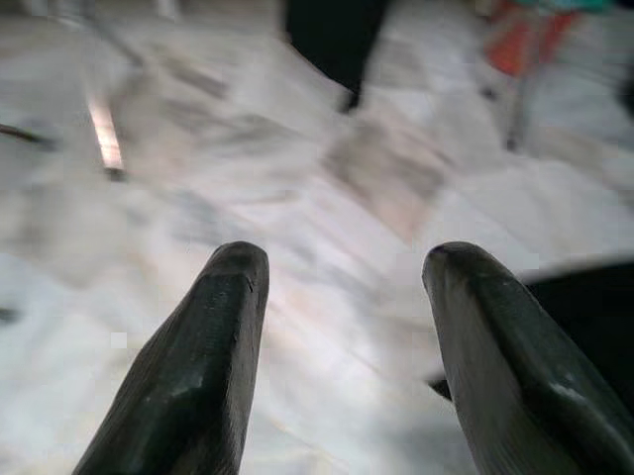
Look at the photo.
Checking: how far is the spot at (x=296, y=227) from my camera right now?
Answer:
about 91.6 centimeters
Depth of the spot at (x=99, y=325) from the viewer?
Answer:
about 80.0 centimeters
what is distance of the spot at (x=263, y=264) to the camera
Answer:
about 8.9 centimeters
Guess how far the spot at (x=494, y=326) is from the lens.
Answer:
about 6.5 centimeters
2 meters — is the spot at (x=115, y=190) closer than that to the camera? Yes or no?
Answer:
yes
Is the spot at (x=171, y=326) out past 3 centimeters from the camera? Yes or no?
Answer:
yes
